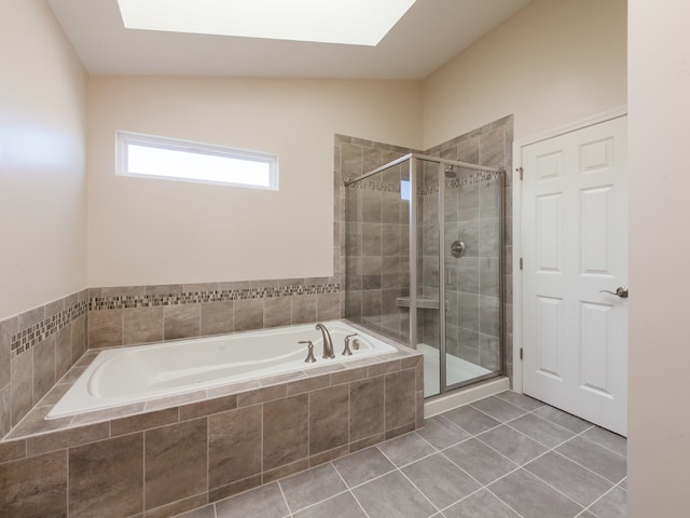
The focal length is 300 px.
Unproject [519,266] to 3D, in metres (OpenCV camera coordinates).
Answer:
(1.41, 0.06, 2.43)

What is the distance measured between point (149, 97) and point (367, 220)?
1.97 meters

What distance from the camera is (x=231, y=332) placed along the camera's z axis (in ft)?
7.97

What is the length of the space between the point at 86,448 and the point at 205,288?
4.21 feet

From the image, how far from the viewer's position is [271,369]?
1701 millimetres

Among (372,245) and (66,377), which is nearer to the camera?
(66,377)

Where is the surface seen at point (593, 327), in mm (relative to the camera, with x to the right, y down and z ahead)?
(1674, 461, 2018)

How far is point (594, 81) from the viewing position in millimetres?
1959

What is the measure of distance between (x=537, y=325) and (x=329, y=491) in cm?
191

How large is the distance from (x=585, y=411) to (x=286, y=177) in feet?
9.41

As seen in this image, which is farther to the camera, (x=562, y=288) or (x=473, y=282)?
(x=473, y=282)

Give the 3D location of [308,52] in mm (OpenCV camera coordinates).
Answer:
(-277, -1581, 2293)

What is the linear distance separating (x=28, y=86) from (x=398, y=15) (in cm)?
219

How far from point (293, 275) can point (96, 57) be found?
1.99 m

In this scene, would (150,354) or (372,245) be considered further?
(372,245)

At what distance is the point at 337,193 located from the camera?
288 cm

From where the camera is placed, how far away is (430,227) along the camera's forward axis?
237cm

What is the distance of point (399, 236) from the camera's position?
2.56m

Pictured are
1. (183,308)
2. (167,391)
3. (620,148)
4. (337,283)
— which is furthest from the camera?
(337,283)

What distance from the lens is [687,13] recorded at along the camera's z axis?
65 centimetres

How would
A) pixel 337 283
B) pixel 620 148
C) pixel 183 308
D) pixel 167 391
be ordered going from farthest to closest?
1. pixel 337 283
2. pixel 183 308
3. pixel 620 148
4. pixel 167 391

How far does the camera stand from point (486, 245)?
104 inches

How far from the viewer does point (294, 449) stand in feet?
5.18
